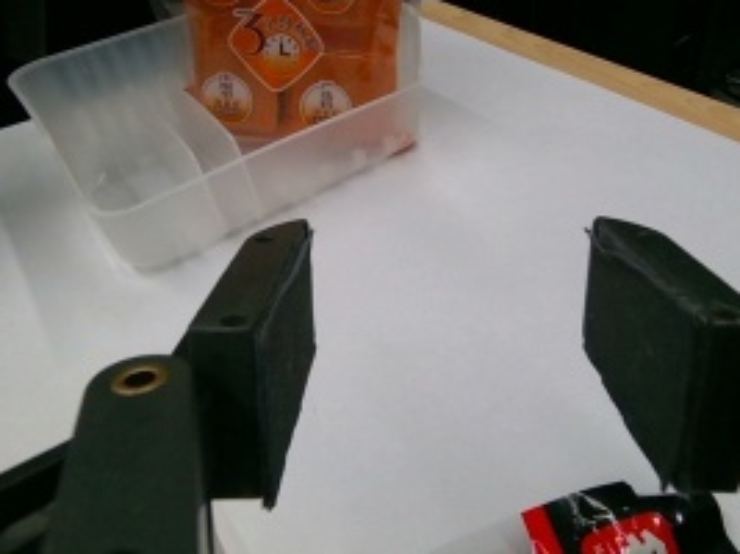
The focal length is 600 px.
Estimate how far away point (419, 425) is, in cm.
25.9
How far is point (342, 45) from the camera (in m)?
0.39
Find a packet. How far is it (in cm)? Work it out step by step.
Pixel: (300, 1)
Edges: (189, 19), (414, 19)
Size in the image = 414 − 189 = 225 px
Real size ≈ 14.7 cm
Distance from the camera = focal length × real size ÷ size in the image = 600 × 14.7 ÷ 225 = 39.2 cm
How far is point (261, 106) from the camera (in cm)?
40.7
